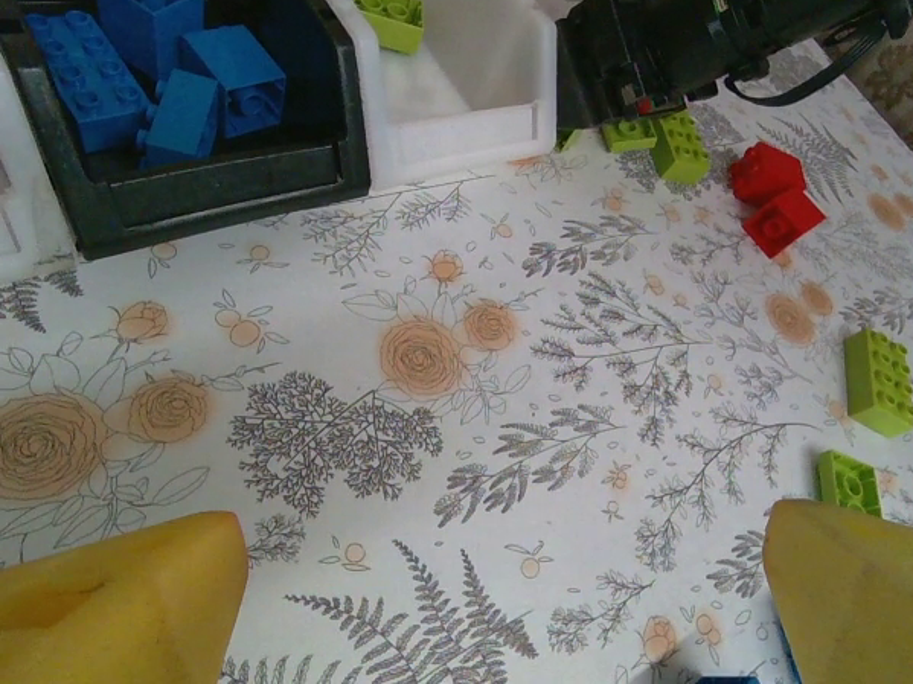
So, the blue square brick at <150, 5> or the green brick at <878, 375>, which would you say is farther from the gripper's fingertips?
the green brick

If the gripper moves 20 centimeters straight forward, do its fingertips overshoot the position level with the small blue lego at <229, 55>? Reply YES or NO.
NO

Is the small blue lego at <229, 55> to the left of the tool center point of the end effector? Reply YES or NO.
YES

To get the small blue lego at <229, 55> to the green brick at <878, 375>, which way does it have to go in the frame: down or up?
down

